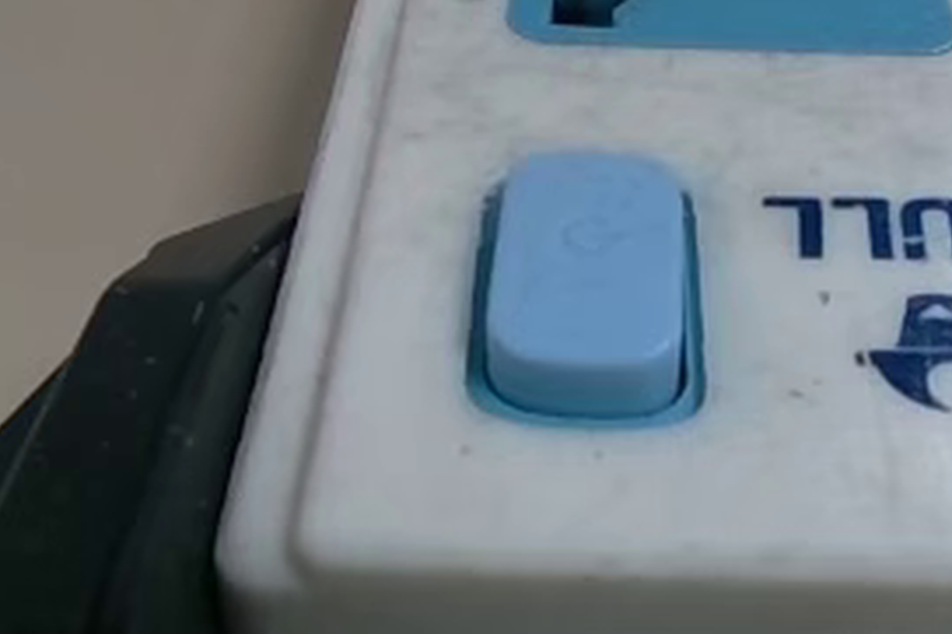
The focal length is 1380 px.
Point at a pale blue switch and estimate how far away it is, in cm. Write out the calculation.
Position in the image: (589, 288)
Edges: (488, 285), (687, 285)
Apparent size = 687 - 488 = 199 px
Physical size ≈ 1.1 cm
Depth = focal length × physical size / apparent size = 1380 × 1.1 / 199 = 7.6 cm
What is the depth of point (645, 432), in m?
0.07
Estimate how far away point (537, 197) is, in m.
0.08
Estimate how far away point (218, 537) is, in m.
0.07
